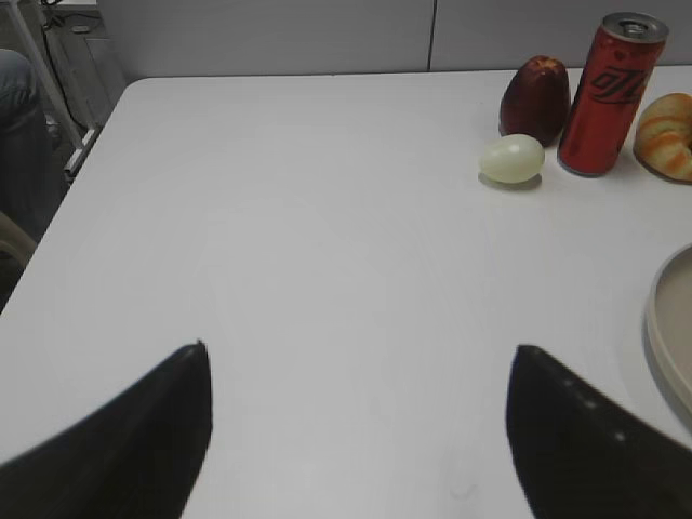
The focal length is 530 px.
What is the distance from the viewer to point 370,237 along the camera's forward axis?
0.464 m

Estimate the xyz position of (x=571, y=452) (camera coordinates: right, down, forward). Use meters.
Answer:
(0.037, 0.035, 0.090)

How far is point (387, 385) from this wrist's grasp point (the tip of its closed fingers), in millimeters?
251

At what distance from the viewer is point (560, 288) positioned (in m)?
0.422

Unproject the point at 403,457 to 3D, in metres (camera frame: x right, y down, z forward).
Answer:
(0.033, 0.131, 0.327)

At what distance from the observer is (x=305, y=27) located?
0.628m

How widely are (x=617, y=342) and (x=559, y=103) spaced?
257 millimetres

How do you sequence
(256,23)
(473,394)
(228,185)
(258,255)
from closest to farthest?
(473,394), (258,255), (228,185), (256,23)

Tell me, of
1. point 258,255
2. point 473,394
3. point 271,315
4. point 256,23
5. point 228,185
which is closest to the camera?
point 473,394

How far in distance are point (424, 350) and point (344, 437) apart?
0.279 feet

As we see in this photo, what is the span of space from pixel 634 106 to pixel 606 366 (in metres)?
0.237

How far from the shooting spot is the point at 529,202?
0.499 m

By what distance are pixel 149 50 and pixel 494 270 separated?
1.596ft

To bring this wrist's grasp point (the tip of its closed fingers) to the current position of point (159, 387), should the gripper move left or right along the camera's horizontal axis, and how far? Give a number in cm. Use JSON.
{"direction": "left", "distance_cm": 3.6}

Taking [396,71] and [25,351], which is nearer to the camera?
[25,351]

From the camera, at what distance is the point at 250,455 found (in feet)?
1.079

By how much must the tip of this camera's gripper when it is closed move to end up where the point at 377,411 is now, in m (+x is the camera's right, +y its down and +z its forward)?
(0.017, 0.077, 0.229)

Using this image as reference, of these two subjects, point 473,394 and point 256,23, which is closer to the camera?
point 473,394

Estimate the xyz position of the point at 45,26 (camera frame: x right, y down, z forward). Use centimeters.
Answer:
(-73.4, -52.8, 129.5)

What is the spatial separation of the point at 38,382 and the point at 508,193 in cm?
41.7

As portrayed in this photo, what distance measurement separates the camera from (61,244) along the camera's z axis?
0.459 metres

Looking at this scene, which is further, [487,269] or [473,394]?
[487,269]

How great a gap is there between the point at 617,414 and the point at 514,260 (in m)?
0.368

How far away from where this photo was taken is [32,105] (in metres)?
0.900

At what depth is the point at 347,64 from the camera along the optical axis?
662 mm

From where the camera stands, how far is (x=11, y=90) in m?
0.852

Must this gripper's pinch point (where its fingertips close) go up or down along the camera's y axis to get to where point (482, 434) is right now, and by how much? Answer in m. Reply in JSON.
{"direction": "down", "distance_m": 0.087}
